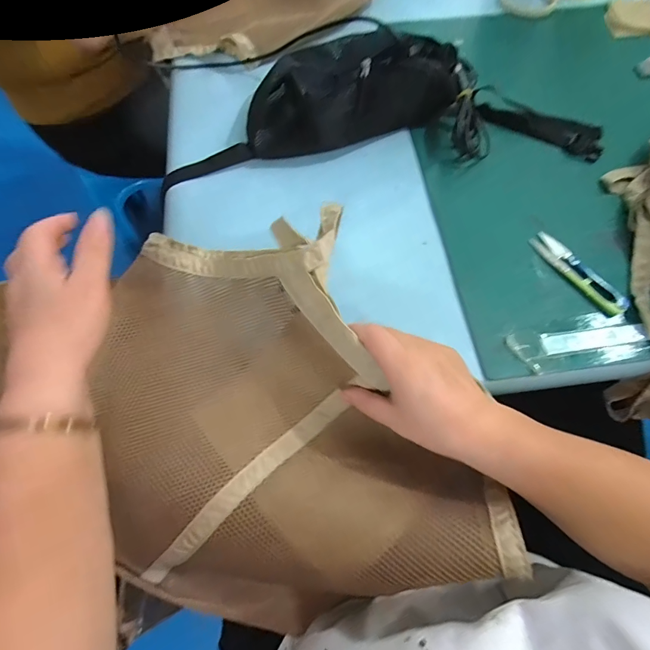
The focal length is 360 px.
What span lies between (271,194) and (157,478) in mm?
360

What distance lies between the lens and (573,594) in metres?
0.219

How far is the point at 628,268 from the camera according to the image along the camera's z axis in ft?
1.314

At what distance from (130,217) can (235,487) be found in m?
0.910

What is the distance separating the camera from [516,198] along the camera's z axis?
44.3cm

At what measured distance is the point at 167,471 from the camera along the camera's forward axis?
34.6cm

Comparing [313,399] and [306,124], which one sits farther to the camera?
[306,124]

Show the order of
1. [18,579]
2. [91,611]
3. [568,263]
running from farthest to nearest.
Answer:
[568,263] → [91,611] → [18,579]

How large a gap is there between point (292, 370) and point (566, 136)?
0.476m

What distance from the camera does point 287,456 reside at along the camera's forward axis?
12.50 inches

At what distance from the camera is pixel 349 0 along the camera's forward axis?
0.536 metres

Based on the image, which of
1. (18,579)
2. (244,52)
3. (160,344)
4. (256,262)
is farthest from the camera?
(244,52)

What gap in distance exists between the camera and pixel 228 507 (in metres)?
0.292

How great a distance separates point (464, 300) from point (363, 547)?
265mm

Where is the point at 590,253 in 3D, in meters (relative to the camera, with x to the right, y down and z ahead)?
(0.308, -0.083, 0.413)

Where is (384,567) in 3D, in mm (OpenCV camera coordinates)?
(46, 187, 275)

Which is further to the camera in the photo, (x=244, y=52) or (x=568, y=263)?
(x=244, y=52)

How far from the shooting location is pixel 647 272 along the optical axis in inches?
15.58

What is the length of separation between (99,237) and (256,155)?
0.882 feet

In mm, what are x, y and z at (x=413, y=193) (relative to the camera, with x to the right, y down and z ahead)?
(112, -167, 452)

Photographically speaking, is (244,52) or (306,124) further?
(244,52)

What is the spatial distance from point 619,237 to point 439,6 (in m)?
0.541

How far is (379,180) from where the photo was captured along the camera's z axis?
1.513ft
